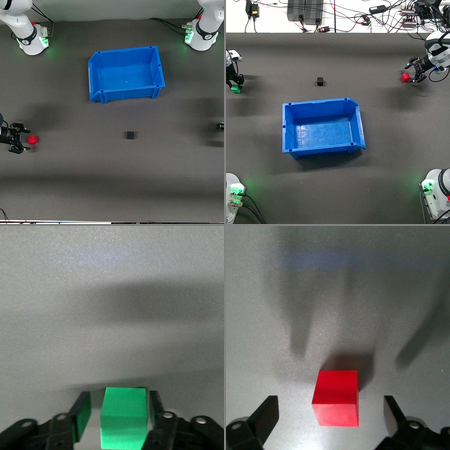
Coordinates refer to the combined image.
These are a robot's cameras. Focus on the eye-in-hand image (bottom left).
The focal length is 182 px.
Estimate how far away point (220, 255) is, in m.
0.123
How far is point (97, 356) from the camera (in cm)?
15.0
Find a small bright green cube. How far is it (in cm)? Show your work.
Position in the image: (123, 417)
Edges: (100, 418), (147, 418)
Size in pixels = 147 - 100 = 47 px
Real size: about 3.4 cm
Depth = focal length * real size / size in pixels = 182 * 3.4 / 47 = 13.2 cm
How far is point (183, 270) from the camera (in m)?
0.126
